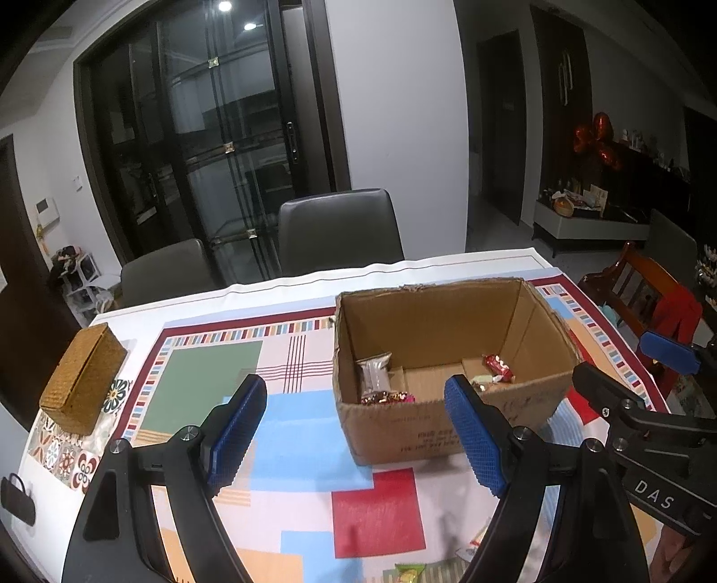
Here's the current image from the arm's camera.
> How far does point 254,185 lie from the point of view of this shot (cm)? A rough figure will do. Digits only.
130
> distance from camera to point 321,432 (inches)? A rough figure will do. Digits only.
13
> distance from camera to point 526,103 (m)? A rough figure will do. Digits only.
1.66
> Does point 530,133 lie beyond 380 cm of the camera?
No
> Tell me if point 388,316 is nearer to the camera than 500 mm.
Yes
